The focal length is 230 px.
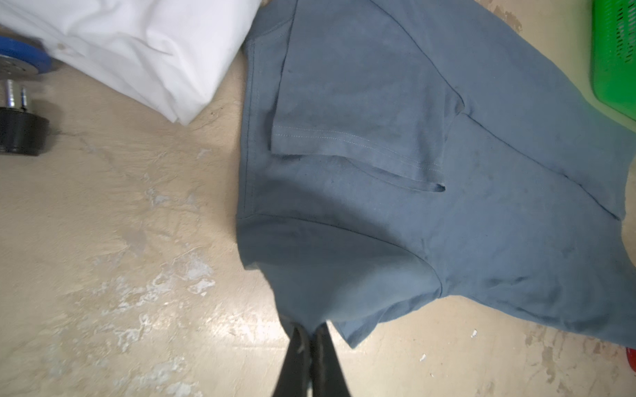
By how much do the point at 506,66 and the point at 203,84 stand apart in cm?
40.0

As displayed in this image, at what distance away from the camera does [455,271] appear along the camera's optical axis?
0.282m

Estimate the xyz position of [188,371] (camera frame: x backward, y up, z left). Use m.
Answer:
(-0.183, -0.129, 0.103)

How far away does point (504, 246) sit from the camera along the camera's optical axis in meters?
0.317

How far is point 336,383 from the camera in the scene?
0.063 meters

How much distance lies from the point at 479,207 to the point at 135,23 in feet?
1.246

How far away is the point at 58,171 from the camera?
0.517 ft

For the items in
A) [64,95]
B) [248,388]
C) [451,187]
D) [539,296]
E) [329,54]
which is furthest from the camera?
[539,296]

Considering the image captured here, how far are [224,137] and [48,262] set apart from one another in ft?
0.480

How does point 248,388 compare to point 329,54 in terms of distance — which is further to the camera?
point 329,54

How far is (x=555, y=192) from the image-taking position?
362mm

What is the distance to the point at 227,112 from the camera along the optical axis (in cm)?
20.0

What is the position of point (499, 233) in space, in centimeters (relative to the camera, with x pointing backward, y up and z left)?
(-31.5, -4.2, -23.8)

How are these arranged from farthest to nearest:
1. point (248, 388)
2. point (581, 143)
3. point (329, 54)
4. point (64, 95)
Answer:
1. point (581, 143)
2. point (329, 54)
3. point (248, 388)
4. point (64, 95)

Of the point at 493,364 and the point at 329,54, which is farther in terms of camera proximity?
the point at 493,364

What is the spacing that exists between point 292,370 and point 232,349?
0.528ft

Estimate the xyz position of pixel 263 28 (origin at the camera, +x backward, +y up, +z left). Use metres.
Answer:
(-0.213, 0.150, 0.052)

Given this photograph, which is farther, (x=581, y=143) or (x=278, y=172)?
(x=581, y=143)

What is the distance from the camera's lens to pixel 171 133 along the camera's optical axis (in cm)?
18.4

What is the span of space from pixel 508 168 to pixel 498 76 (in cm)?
12.1

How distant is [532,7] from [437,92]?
0.255m

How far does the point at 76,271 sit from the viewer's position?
0.160 metres

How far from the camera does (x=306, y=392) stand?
2.42 inches
